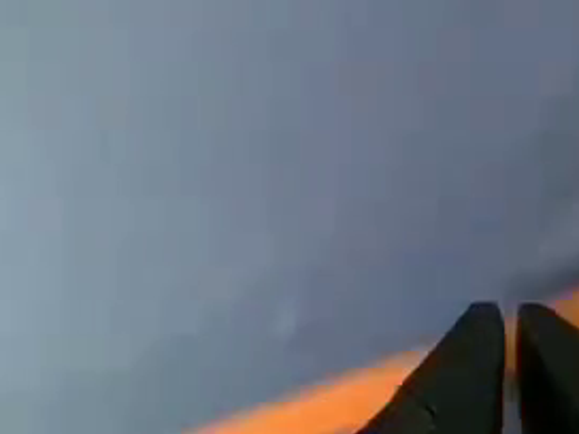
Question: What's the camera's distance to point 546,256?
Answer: Roughly 10.7cm.

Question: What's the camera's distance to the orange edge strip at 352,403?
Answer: Roughly 11.5cm.

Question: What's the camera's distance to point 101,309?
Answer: Roughly 14.1cm.

